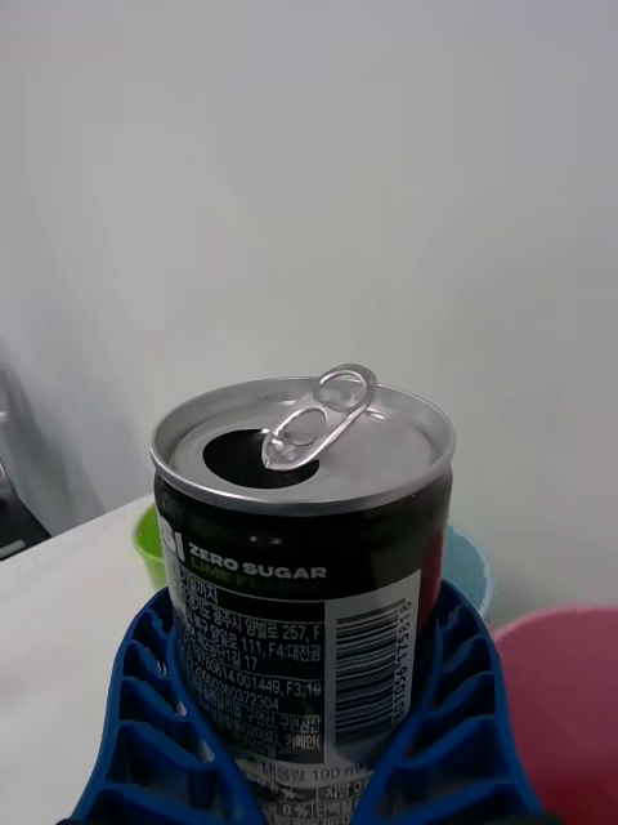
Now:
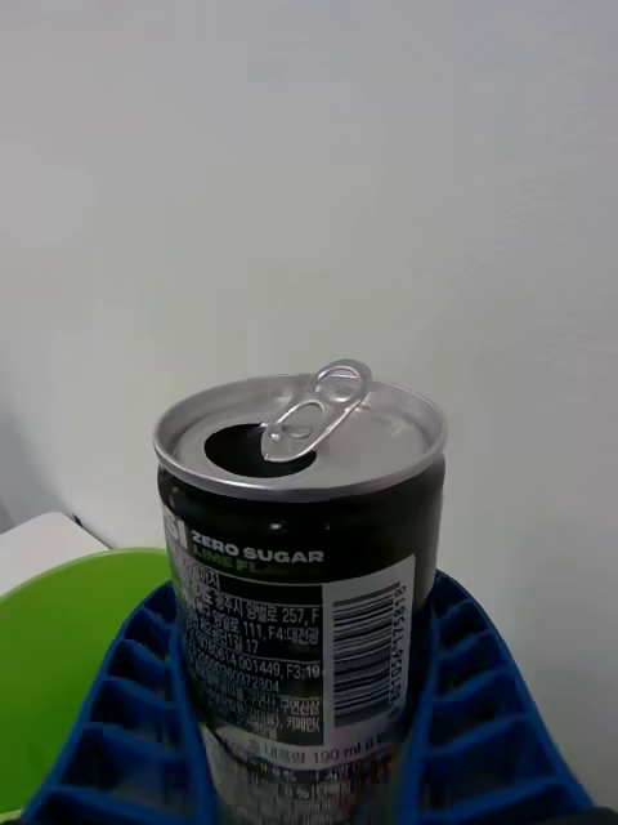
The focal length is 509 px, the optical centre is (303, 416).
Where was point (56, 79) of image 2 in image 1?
[209, 179]
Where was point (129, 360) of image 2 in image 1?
[241, 356]
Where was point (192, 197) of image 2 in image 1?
[295, 248]
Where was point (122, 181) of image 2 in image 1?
[249, 238]
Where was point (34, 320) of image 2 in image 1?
[165, 334]
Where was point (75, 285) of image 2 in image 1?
[204, 307]
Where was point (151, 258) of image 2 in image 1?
[264, 286]
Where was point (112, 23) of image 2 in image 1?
[252, 152]
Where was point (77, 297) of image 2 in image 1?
[205, 314]
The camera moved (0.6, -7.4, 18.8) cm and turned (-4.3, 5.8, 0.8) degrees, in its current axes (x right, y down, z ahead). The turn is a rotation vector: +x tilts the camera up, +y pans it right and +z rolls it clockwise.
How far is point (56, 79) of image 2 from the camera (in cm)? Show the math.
Match in image 1: (209, 179)
Lens distortion: too large to triangulate
Depth by eye ≈ 35.2 cm
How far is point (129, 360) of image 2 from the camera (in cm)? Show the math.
Match in image 1: (241, 356)
Lens distortion: small
Without the rotation = (241, 356) rotated by (4.3, -5.8, -0.8) degrees = (186, 317)
Shift in x = 186 − 129 = 57 px
Pixels from centre = 186 − 303 = -117 px
Depth = (focal length × move right − pixels from centre × move ahead) / shift = (509 × 0.6 − (-117) × 18.8) / 57 = (305.4 − (-2199.6)) / 57 = 2505 / 57 = 43.9 cm
